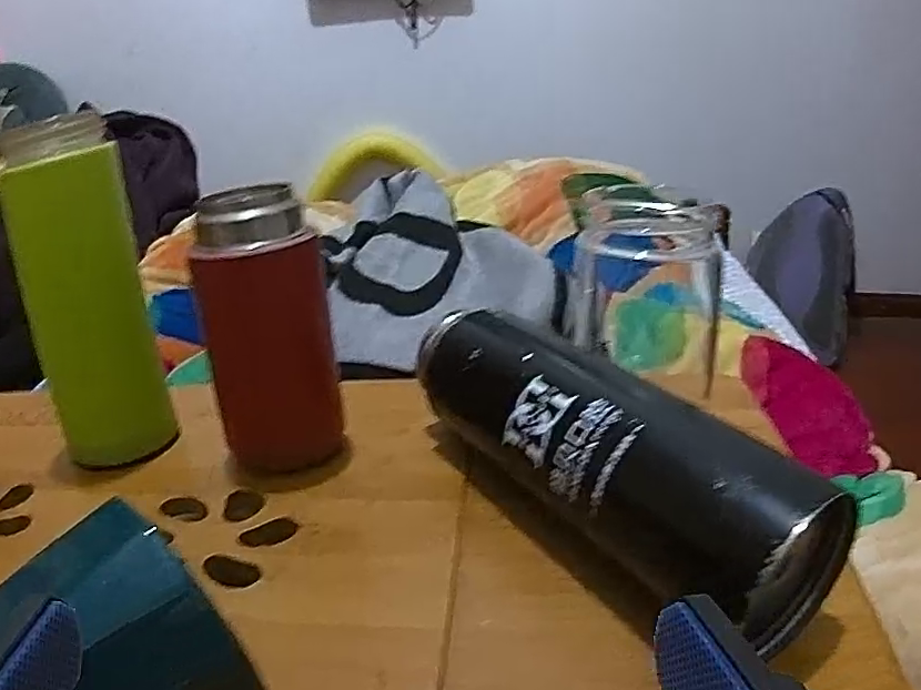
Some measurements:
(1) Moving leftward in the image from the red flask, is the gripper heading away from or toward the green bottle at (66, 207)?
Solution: toward
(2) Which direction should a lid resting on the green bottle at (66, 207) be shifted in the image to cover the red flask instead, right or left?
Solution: right
